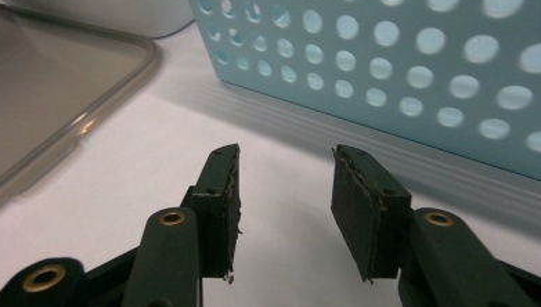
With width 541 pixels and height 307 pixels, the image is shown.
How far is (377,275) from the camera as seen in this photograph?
0.242 feet

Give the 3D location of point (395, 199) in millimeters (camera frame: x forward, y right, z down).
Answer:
(68, 28, 10)

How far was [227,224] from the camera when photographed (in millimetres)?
76

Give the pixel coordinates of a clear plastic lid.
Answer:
[39, 87]

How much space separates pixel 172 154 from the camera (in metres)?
0.159

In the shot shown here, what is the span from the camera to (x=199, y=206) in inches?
2.81

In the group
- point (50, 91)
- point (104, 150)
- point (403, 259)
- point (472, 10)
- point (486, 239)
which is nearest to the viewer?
point (403, 259)

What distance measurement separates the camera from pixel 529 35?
0.088 m

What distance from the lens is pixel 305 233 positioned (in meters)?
0.121

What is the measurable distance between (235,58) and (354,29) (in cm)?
7.3

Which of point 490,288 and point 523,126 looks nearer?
point 490,288

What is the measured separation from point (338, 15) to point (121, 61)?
0.180 meters

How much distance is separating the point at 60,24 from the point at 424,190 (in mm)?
347

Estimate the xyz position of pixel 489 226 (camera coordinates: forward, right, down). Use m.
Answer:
(0.114, 0.081, 0.027)

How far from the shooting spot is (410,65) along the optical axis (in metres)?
0.114

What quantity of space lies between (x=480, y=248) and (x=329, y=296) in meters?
0.060

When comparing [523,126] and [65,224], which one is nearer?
[523,126]

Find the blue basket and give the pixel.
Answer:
[419, 67]

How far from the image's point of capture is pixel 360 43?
0.118m
